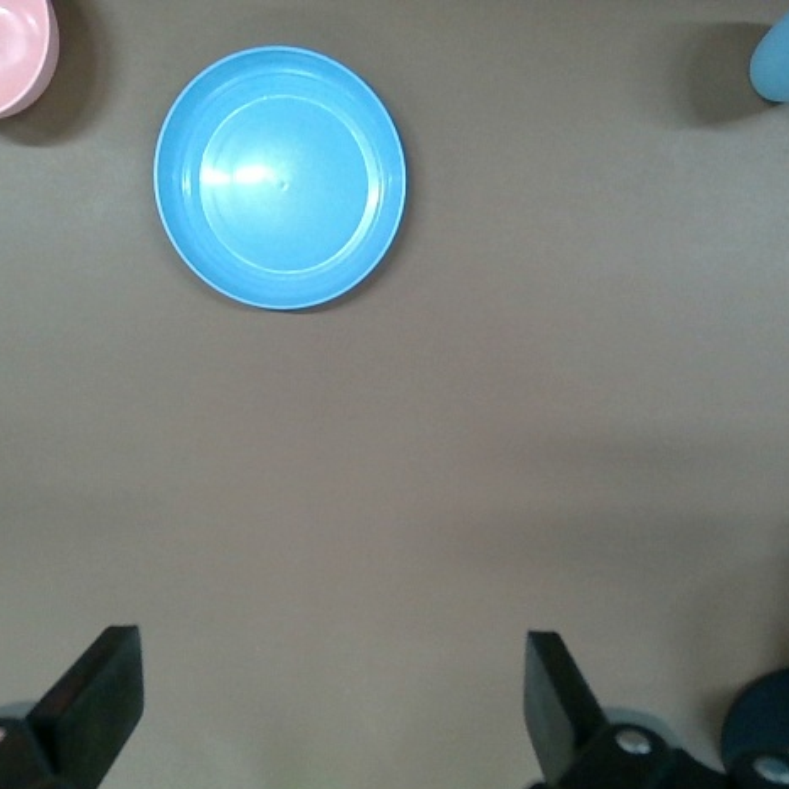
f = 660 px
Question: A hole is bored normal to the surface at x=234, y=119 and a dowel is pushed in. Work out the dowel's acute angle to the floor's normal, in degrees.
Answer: around 9 degrees

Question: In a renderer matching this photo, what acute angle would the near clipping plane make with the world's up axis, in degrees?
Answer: around 80 degrees

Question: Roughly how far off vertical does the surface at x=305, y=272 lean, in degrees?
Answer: around 76 degrees

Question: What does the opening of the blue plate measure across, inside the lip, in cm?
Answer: around 18.6 centimetres

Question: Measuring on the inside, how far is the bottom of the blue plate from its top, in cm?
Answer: around 1.5 centimetres

